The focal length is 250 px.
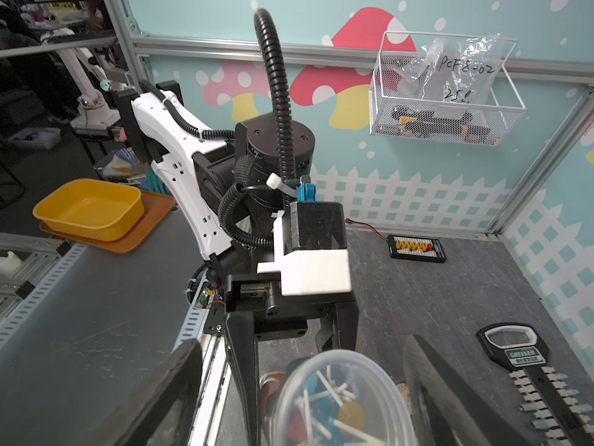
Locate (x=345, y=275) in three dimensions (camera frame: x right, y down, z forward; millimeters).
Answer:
(25, 25, 128)

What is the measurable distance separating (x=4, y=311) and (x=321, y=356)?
0.80 m

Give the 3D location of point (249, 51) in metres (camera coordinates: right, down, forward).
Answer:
(-0.101, -0.344, 0.530)

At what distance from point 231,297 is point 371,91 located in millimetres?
540

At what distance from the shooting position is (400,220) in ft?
2.71

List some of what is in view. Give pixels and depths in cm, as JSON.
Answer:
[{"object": "lid", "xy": [342, 398], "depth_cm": 11.4}]

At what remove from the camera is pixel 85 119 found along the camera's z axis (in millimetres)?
1083

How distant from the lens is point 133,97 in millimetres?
355

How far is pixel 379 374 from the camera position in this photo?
0.359ft

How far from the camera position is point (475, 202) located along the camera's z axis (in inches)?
29.93

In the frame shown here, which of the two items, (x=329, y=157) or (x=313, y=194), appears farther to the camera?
(x=329, y=157)

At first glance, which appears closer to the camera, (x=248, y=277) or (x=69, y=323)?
(x=248, y=277)

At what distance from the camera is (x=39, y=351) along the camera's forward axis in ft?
1.66

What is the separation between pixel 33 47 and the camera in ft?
2.03

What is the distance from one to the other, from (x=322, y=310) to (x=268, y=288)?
0.05 m

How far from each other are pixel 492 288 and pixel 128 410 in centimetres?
78.4

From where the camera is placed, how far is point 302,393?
0.11 m

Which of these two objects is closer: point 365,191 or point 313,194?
point 313,194
